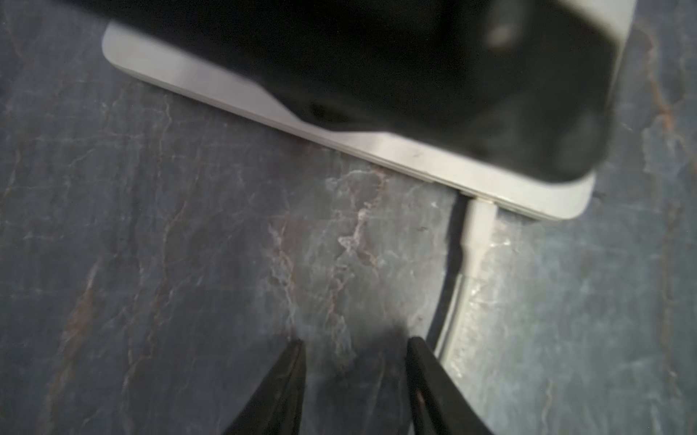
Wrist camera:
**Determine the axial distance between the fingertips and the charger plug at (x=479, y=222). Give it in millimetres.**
Approx. 24 millimetres.

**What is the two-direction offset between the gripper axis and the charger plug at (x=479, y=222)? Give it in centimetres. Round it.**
The gripper should go 5 centimetres to the right and 4 centimetres up.

